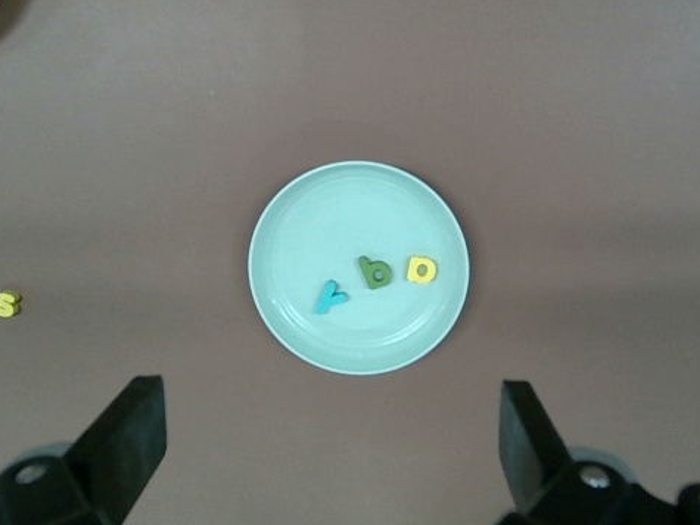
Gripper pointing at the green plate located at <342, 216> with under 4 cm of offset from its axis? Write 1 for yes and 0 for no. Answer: 1
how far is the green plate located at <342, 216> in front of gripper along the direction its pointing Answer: I'd say 36.0 cm.
